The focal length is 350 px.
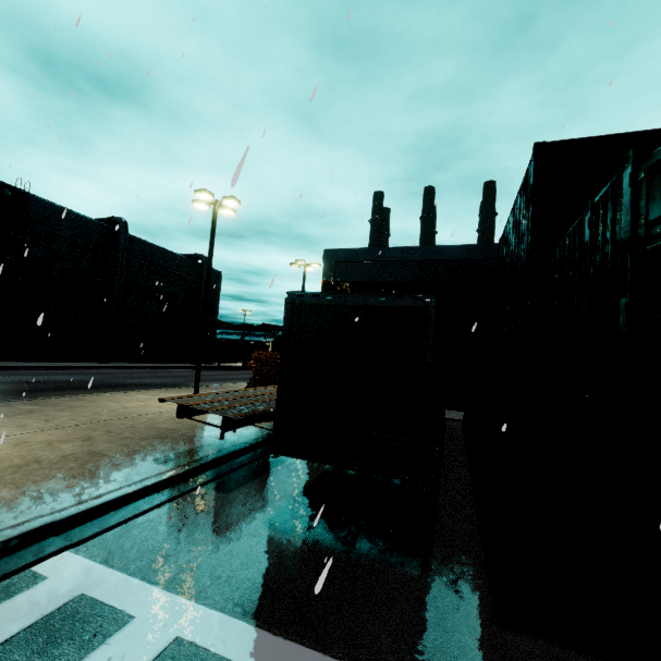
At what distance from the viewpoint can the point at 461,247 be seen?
77.7 feet

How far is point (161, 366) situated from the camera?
39698 mm

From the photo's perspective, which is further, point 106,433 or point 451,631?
point 106,433

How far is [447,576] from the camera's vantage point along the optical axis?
500cm

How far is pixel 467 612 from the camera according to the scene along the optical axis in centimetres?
431

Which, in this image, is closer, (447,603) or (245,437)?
(447,603)

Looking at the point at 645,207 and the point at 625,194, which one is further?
the point at 625,194

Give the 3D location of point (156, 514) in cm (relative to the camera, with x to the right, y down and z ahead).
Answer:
(-306, 322, 600)

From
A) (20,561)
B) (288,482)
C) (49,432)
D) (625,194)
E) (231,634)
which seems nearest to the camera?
(231,634)

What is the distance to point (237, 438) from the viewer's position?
10606 mm

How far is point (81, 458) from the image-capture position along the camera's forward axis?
763 cm

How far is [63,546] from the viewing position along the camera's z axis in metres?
4.71

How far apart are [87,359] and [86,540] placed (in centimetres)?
3821

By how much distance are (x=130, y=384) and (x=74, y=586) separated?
21.5 m

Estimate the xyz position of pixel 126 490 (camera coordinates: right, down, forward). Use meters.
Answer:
(-3.69, 2.89, 6.18)

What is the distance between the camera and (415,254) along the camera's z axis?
80.8 ft

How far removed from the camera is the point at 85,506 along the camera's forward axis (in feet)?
17.9

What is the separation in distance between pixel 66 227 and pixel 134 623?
40.2 metres

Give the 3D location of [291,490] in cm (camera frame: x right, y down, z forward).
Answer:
(-88, 352, 761)

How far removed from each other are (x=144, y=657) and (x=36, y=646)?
1.04 meters

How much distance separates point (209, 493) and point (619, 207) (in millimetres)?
8090

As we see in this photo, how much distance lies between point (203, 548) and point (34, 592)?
195 centimetres

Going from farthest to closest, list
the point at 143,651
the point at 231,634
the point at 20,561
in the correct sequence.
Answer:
the point at 20,561, the point at 231,634, the point at 143,651
